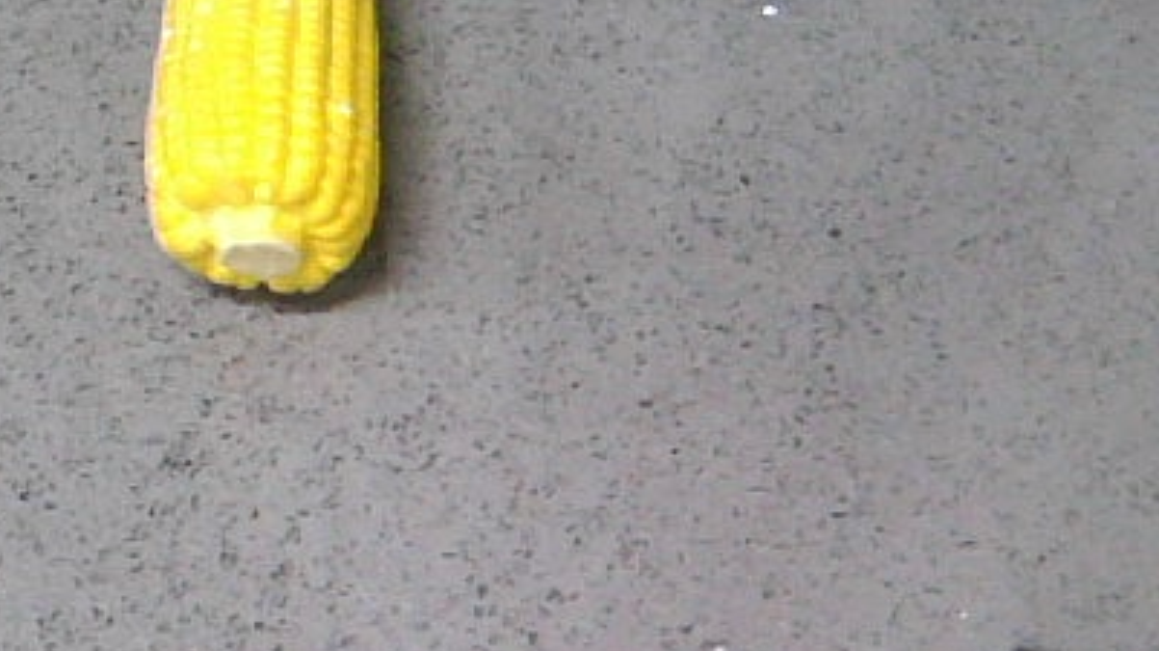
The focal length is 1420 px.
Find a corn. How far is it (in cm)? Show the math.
Location: (261, 140)
Endpoints: (163, 28), (377, 28)
Span in pixels = 377 - 163 = 214 px
Physical span ≈ 4.9 cm
Distance = focal length * physical span / span in pixels = 1420 * 4.9 / 214 = 32.5 cm
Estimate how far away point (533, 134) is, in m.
0.369
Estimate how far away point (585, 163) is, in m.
0.364
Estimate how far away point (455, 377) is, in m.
0.325
